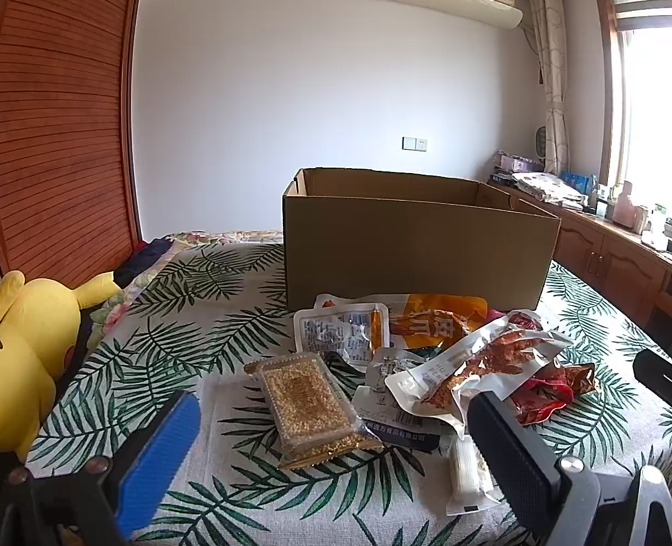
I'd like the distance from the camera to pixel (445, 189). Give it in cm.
51.2 centimeters
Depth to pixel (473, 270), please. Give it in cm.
32.5 centimeters
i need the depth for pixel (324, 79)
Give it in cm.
175.8 centimeters
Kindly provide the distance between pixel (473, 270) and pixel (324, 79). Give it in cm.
185.9 centimeters
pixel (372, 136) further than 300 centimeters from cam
no
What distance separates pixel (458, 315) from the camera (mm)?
281 millimeters
